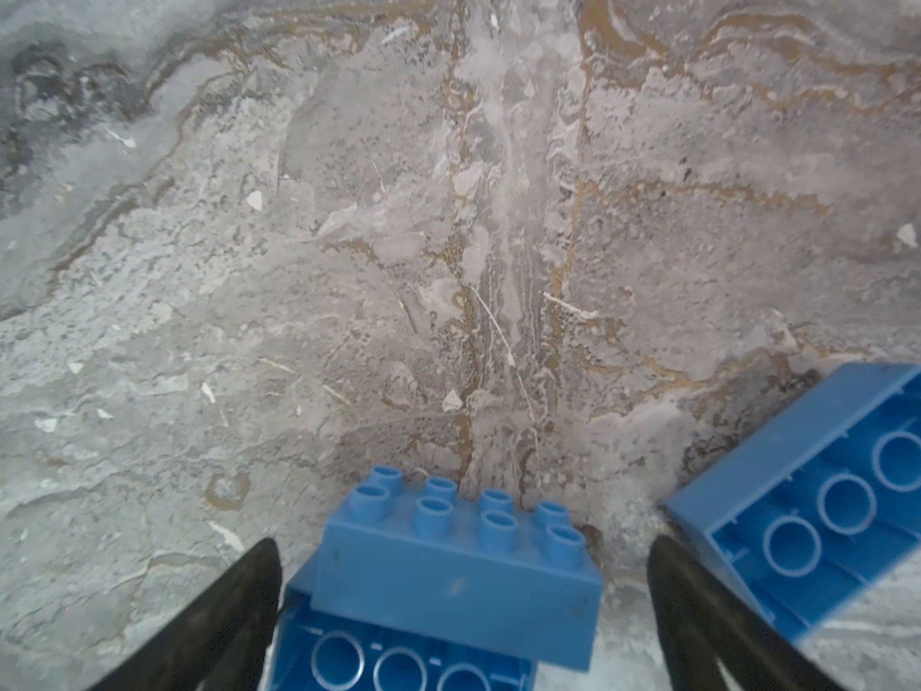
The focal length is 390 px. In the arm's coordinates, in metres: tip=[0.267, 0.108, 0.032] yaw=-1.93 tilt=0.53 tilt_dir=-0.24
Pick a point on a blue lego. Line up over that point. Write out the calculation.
Blue lego: at (456, 568)
Where the gripper would land: (469, 560)
Error right in the picture ≈ -0.003 m
Error up in the picture ≈ 0.001 m
Picture right, in the arm's axes = (cos(yaw), sin(yaw)) = (cos(-1.93), sin(-1.93)) = (-0.352, -0.936)
Picture up, in the arm's axes = (-sin(yaw), cos(yaw)) = (0.936, -0.352)
Move = error right * picture right + error up * picture up = -0.003 * (-0.352, -0.936) + 0.001 * (0.936, -0.352) = (0.002, 0.002) m
New position = tip + move = (0.267, 0.108) + (0.002, 0.002) = (0.269, 0.110) m
Length of the move = sqrt(0.002^2 + 0.002^2) = 0.003 m
Lined up before moving (within 0.02 m)? 0.003 < 0.02, so yes
